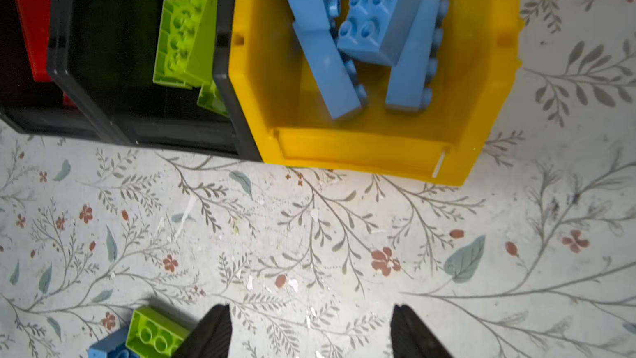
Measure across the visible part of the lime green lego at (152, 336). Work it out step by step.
Real size ~ 3.7 cm
Opposite edges: (140, 357), (164, 317)
Size in pixels = sqrt((164 - 140)**2 + (357 - 317)**2) = 47 px
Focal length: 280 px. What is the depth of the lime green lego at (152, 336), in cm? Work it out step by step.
Distance from the camera = focal length * real size / size in pixels = 280 * 3.7 / 47 = 22.0 cm
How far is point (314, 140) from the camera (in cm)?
16.1
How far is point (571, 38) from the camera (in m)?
0.165
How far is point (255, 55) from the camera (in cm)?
13.9
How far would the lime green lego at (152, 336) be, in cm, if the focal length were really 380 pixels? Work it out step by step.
Distance from the camera = focal length * real size / size in pixels = 380 * 3.7 / 47 = 29.9 cm
